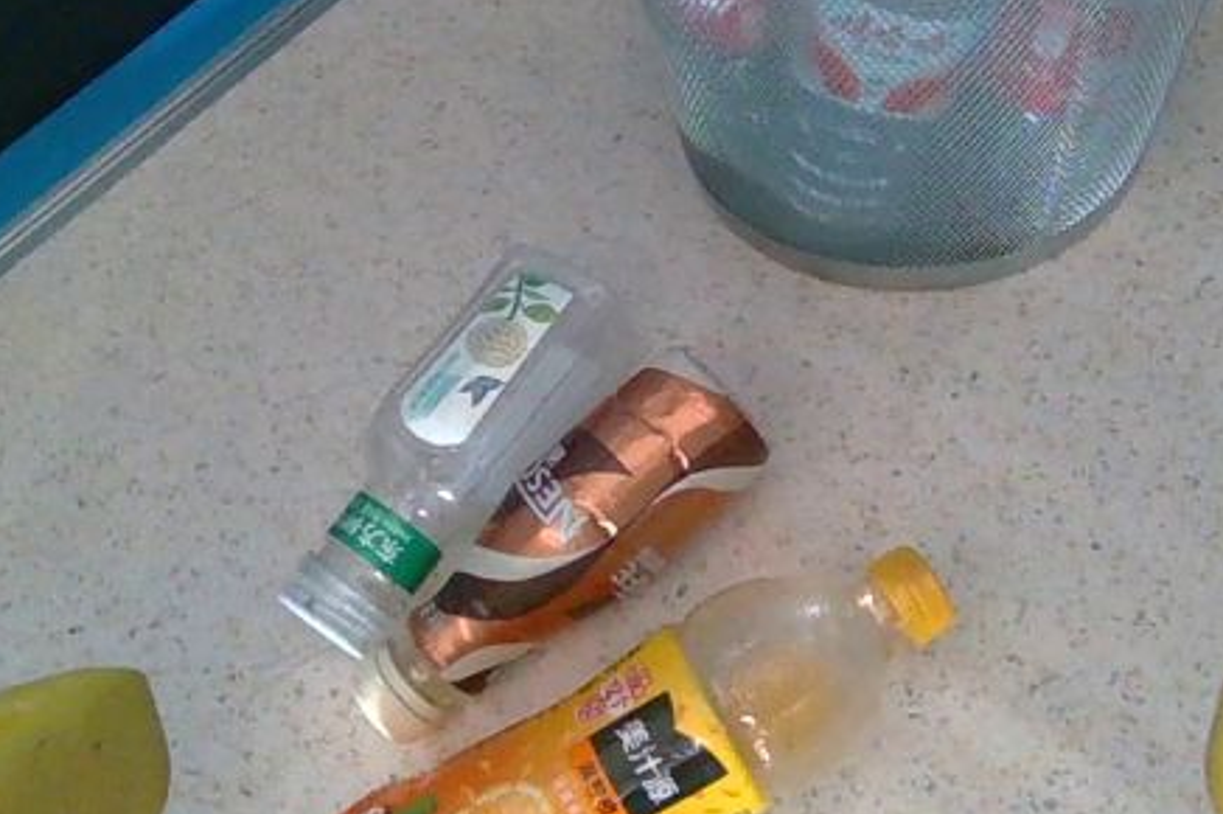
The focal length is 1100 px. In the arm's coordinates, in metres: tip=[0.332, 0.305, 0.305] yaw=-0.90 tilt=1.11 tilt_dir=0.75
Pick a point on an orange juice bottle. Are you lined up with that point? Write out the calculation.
Orange juice bottle: at (733, 708)
Going straight down, the gripper lands: below the picture
Offset right in the picture: about -0.020 m
Offset up in the picture: about 0.072 m
Picture right, in the arm's axes = (cos(yaw), sin(yaw)) = (cos(-0.90), sin(-0.90)) = (0.622, -0.783)
Picture up, in the arm's axes = (-sin(yaw), cos(yaw)) = (0.783, 0.622)
Move = offset right * picture right + offset up * picture up = -0.020 * (0.622, -0.783) + 0.072 * (0.783, 0.622) = (0.044, 0.060) m
Target = tip + move = (0.332, 0.305) + (0.044, 0.060) = (0.376, 0.365) m
Length of the move = sqrt(0.044^2 + 0.060^2) = 0.074 m
Lined up (within 0.02 m)? 0.074 >= 0.02, so no
